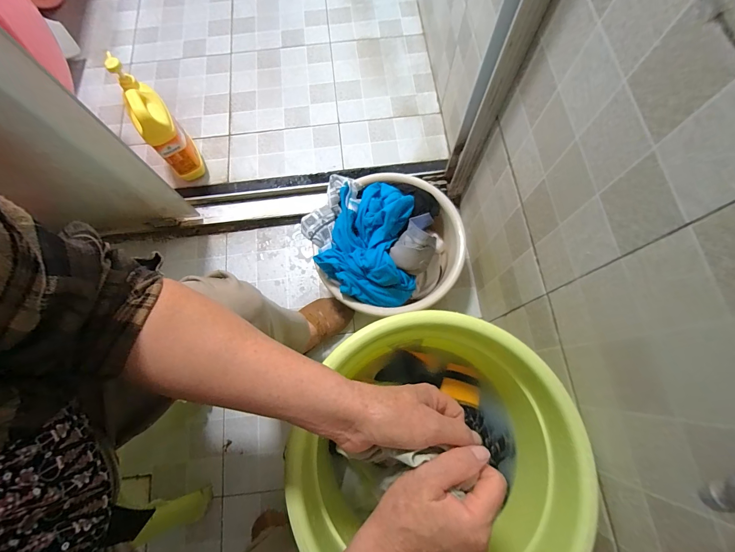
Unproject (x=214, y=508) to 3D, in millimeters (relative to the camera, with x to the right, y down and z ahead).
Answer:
(-313, 476, 670)

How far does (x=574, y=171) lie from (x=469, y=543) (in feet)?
1.302

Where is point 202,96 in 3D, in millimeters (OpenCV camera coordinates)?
(-473, -515, 939)

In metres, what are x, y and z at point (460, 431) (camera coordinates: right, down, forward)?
(0.077, 0.128, 0.267)

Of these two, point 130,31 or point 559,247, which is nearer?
point 559,247

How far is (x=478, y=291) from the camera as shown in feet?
2.499

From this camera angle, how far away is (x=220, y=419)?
2.337ft

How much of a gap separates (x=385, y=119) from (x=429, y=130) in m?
0.127

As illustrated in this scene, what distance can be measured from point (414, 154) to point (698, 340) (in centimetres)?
71.4

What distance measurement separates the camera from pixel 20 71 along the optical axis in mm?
425

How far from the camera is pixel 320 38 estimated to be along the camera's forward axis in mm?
994

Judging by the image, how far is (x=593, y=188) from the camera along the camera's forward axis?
364 millimetres

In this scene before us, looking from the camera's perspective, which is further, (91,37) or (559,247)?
(91,37)

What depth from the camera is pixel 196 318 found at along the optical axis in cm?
26.2

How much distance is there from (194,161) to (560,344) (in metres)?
0.859

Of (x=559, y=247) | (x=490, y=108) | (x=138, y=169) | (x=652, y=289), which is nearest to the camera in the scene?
(x=652, y=289)

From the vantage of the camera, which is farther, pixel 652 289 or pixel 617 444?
pixel 617 444

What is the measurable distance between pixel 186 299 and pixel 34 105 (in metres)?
0.467

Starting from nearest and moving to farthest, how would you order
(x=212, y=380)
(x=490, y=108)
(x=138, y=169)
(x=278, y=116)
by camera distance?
(x=212, y=380) → (x=490, y=108) → (x=138, y=169) → (x=278, y=116)

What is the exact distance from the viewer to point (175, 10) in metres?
1.037

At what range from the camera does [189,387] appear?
0.838ft

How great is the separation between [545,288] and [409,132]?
23.49 inches

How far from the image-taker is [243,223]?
822 mm
